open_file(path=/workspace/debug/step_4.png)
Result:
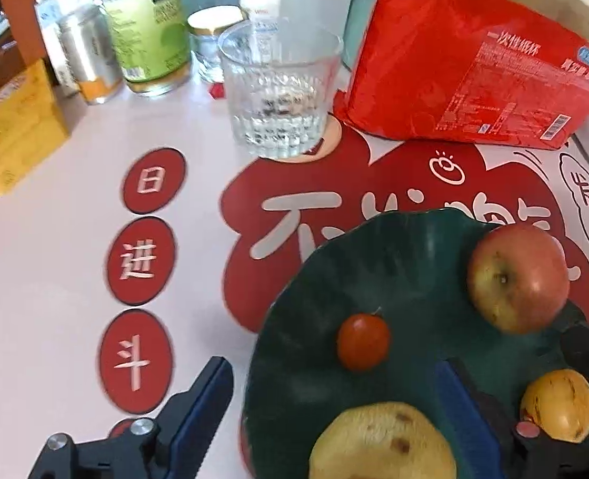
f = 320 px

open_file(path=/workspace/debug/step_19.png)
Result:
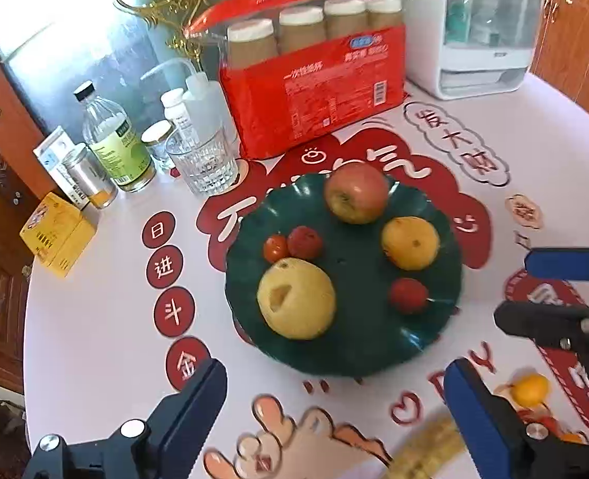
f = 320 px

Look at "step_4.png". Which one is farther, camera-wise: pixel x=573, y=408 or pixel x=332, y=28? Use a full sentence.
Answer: Comparing pixel x=573, y=408 with pixel x=332, y=28, the object at greater depth is pixel x=332, y=28.
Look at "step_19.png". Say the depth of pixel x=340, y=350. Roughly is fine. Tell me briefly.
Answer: The distance from the camera to pixel x=340, y=350 is 273 mm.
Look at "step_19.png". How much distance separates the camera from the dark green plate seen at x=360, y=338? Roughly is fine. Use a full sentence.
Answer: Measured from the camera, the dark green plate seen at x=360, y=338 is 282 mm away.
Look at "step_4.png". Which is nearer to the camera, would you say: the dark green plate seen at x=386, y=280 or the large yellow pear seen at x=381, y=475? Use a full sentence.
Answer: The nearer to the camera, of the dark green plate seen at x=386, y=280 and the large yellow pear seen at x=381, y=475, is the large yellow pear.
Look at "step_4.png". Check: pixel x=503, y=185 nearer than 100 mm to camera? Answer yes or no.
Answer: No.
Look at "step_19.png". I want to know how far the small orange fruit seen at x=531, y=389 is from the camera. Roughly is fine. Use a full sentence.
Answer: Seen from the camera, the small orange fruit seen at x=531, y=389 lies at a depth of 201 mm.
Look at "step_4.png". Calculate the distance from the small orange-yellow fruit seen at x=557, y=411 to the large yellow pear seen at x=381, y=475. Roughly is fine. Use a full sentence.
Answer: A string stretched from the small orange-yellow fruit seen at x=557, y=411 to the large yellow pear seen at x=381, y=475 would measure 112 mm.
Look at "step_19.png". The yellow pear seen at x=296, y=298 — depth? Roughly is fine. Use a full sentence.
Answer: The yellow pear seen at x=296, y=298 appears at a camera distance of 260 mm.
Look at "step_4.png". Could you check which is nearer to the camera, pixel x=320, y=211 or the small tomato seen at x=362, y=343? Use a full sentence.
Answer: Comparing pixel x=320, y=211 and the small tomato seen at x=362, y=343, the smaller distance from the camera belongs to the small tomato seen at x=362, y=343.
